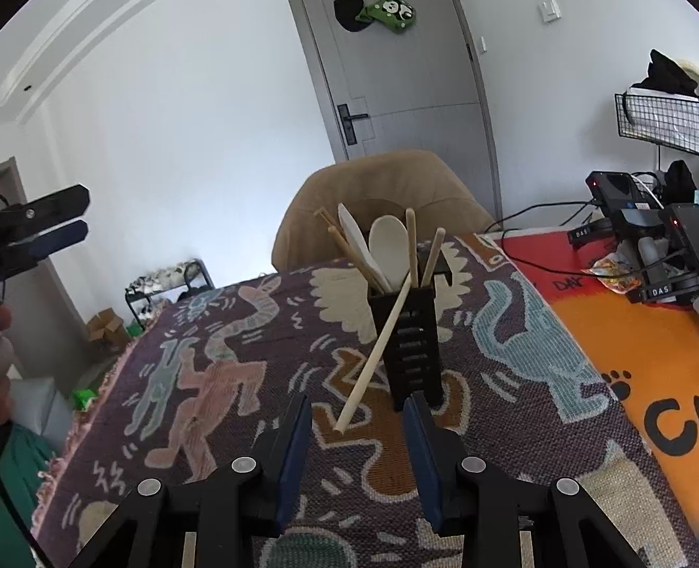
**Question:** From this vantage point, how far off is point 422,458, in cm?
**Answer:** The camera is 7.9 cm from point 422,458.

**Question:** From this vantage point, how far off is point 458,206, in cm?
**Answer:** The camera is 64.9 cm from point 458,206.

**Question:** From this vantage point, how far off is point 151,137, in cm?
**Answer:** The camera is 160.1 cm from point 151,137.

**Question:** From this vantage point, how far off is point 452,127, in cm?
**Answer:** The camera is 155.7 cm from point 452,127.

